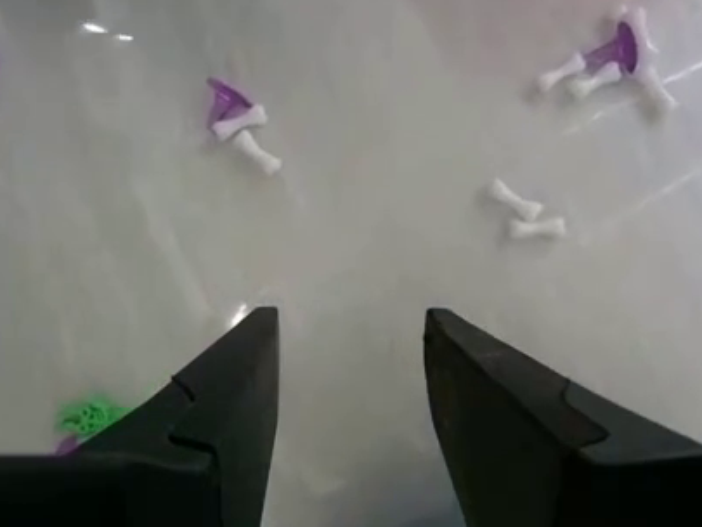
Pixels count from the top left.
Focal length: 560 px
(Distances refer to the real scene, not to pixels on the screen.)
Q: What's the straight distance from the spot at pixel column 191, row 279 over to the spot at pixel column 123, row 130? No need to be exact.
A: Approximately 8 centimeters.
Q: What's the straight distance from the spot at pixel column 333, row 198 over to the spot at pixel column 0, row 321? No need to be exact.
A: Approximately 16 centimeters.
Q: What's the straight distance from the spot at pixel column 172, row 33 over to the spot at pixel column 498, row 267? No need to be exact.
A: Approximately 19 centimeters.
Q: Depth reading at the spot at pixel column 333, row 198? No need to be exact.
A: Approximately 25 centimeters.
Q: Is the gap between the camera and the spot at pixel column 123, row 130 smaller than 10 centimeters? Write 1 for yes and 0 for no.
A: 0
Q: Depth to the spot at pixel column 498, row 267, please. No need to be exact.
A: Approximately 25 centimeters.
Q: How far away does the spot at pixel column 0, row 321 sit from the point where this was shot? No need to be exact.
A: Approximately 24 centimeters.
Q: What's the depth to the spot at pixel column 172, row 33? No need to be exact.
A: Approximately 26 centimeters.
